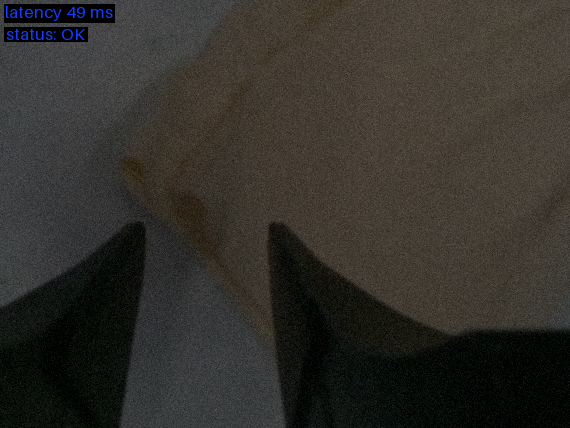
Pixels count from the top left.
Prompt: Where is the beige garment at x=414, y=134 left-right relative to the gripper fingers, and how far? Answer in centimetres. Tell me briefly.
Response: 8.4cm to the right, approximately.

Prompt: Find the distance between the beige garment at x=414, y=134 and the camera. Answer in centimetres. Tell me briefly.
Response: It's 20.4cm away.

